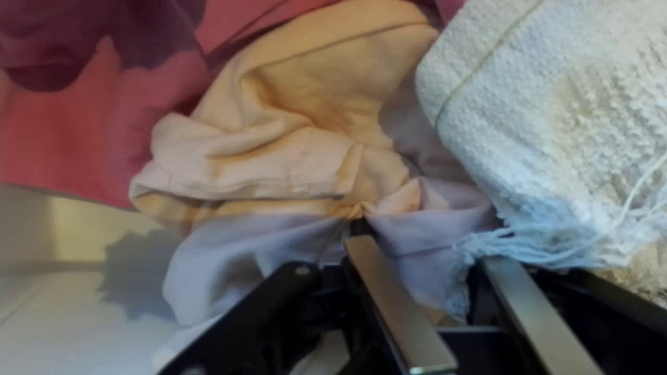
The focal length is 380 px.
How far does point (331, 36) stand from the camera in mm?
131

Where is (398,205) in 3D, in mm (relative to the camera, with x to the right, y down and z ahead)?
(23, 6, 139)

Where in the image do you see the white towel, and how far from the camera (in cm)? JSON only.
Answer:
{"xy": [547, 104], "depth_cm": 11.0}

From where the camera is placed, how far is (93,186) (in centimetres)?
19.2

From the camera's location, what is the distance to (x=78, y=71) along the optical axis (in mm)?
182

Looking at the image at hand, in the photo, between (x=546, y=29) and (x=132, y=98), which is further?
(x=132, y=98)

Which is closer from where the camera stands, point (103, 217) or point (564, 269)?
point (564, 269)

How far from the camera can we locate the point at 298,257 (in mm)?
141

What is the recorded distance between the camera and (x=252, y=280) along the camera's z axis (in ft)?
0.48

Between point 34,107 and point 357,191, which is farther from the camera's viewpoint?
point 34,107

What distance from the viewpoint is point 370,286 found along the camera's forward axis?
0.10m

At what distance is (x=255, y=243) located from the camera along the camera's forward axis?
0.450 feet

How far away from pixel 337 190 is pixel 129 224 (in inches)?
5.76

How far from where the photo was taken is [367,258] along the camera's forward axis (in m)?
0.12

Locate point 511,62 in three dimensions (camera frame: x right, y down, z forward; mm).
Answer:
(51, -37, 111)

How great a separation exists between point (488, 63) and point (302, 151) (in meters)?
0.07

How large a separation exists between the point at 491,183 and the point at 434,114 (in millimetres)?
28
